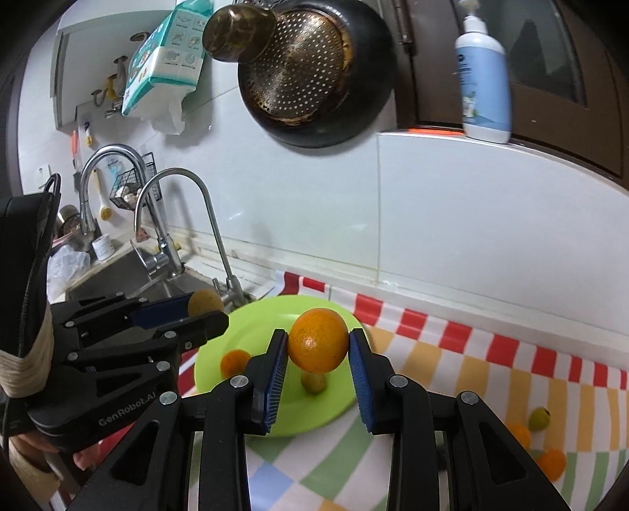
Say the depth of the point at column 170, row 164. Answer: 50.8 cm
the point at column 364, row 102 vs the point at column 320, row 169, which is further away Answer: the point at column 320, row 169
depth from camera for the point at column 313, row 425 Answer: 19.6 cm
Work out which of the point at column 241, row 128 and the point at column 292, row 128 is closer to the camera. Answer: the point at column 292, row 128
